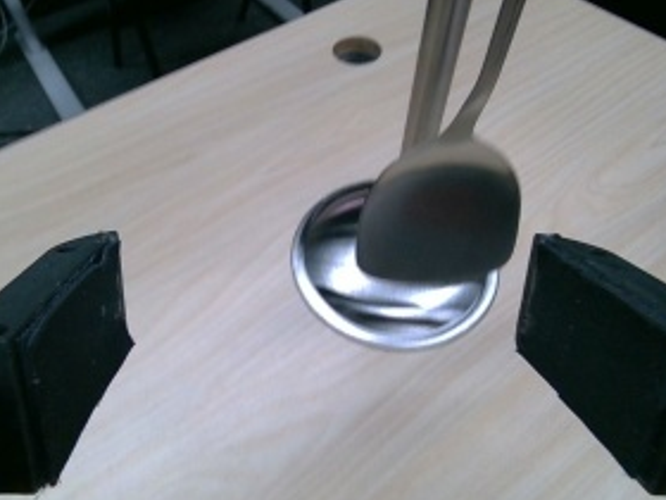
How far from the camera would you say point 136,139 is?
453mm

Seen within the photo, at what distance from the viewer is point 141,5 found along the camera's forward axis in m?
1.080

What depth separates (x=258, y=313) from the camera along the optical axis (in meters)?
0.355

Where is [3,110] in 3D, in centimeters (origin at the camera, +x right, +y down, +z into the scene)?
(-97.1, -41.2, 144.5)

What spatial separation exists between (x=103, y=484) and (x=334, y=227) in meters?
0.229

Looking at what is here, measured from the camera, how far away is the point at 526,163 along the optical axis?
0.445 meters

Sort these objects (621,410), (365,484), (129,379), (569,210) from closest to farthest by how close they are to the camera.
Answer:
(621,410) → (365,484) → (129,379) → (569,210)

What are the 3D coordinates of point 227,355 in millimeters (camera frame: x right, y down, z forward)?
(-70, 70, 335)

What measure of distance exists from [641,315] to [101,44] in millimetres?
1876

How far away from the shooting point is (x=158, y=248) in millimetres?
384

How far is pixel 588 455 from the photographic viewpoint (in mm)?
309

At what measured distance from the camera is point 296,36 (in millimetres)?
545

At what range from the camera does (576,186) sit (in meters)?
0.429

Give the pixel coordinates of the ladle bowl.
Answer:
(441, 213)

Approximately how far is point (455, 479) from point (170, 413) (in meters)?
0.174

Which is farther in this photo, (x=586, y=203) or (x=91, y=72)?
(x=91, y=72)

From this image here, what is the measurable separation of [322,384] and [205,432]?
0.078 meters

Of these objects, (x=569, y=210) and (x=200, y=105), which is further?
(x=200, y=105)
